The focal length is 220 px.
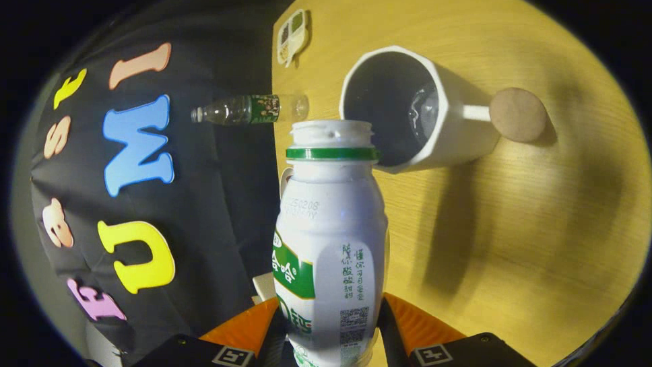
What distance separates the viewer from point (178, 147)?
60.3 centimetres

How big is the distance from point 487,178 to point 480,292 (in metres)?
0.136

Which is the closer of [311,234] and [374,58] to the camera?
[311,234]

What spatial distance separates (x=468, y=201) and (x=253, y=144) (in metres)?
0.670

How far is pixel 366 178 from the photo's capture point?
89 millimetres

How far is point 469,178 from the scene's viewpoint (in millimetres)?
171

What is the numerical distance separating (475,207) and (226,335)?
0.219 meters

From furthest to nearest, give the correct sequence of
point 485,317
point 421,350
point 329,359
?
point 485,317 → point 329,359 → point 421,350

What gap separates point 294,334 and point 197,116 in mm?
392

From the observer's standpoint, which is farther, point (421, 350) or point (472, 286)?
point (472, 286)

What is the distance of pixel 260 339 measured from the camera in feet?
0.244

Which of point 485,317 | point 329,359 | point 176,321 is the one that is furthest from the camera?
point 176,321

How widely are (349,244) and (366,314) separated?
46 millimetres

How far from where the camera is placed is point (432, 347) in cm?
5.6

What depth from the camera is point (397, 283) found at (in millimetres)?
281

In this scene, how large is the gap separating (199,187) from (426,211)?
26.24 inches

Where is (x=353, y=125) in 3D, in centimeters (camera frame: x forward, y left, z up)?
(8.5, -1.1, 2.7)

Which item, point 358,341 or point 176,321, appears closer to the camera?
point 358,341

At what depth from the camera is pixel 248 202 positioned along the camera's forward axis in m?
0.703

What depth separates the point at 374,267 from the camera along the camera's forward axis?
8.4 cm

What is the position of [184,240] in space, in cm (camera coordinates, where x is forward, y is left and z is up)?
(61.0, 47.9, -19.8)

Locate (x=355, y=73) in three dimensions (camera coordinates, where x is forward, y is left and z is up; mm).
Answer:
(125, -17, 83)

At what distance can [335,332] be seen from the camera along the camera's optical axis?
85 millimetres
